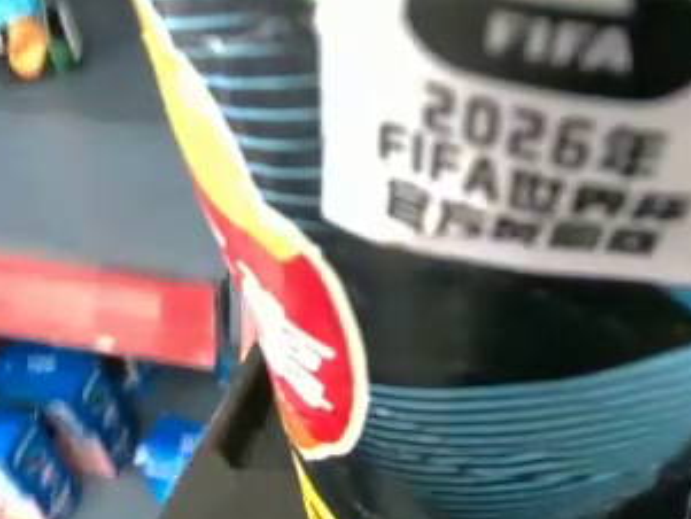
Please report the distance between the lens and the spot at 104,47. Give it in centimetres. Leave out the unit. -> 58.8
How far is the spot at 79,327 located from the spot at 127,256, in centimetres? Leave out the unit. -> 4.7
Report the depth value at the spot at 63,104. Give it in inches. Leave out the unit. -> 21.2
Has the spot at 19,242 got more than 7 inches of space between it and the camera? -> Yes.
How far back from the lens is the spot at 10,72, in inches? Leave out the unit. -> 21.6
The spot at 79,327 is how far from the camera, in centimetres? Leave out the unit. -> 43.0
